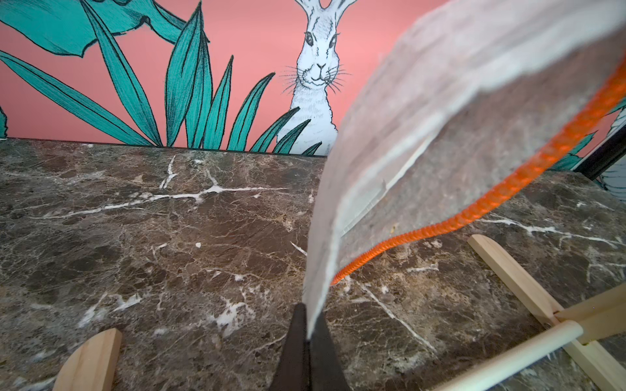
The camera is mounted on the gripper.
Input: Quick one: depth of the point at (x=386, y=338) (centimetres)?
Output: approx. 20.6 centimetres
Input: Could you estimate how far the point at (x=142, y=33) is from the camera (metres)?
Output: approx. 0.289 metres
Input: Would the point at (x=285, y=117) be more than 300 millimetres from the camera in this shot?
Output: yep
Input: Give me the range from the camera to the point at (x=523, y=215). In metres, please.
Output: approx. 0.358 metres
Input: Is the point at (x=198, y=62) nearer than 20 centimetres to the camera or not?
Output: nope
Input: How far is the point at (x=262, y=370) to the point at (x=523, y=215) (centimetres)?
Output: approx. 44.0 centimetres
